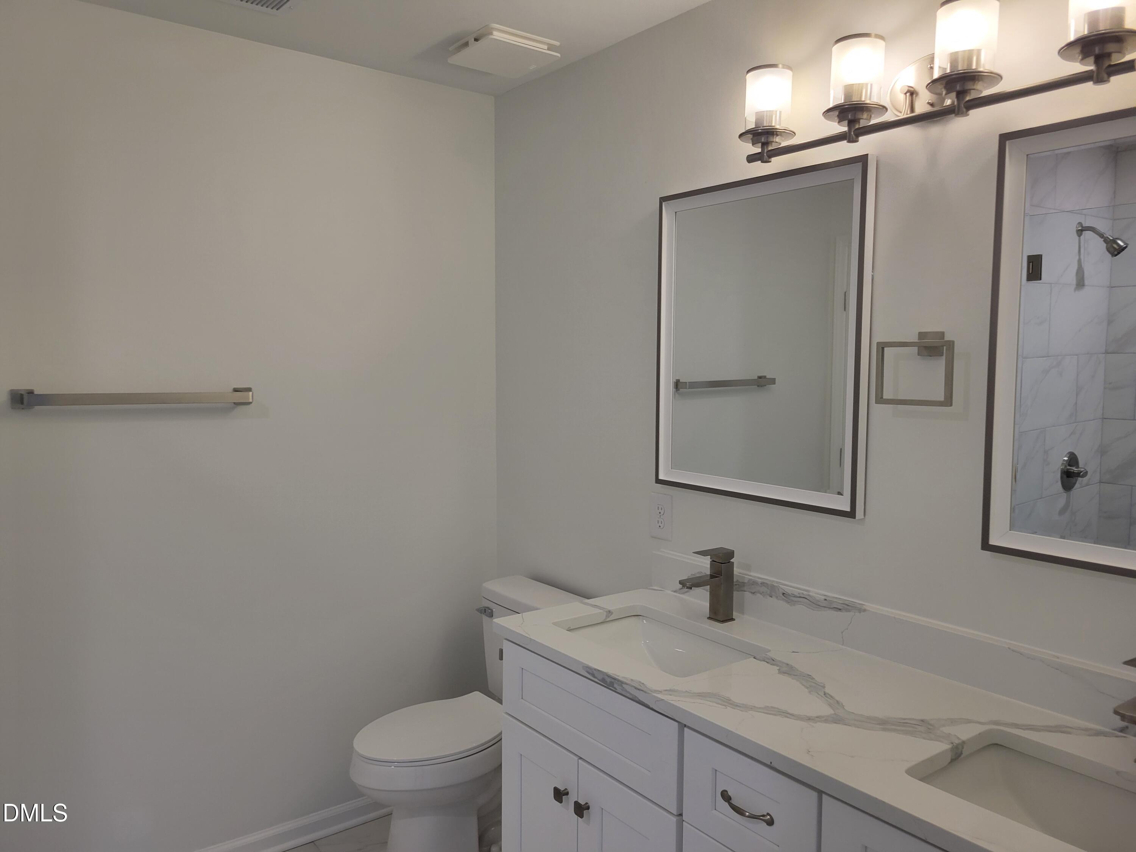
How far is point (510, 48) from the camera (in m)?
2.464
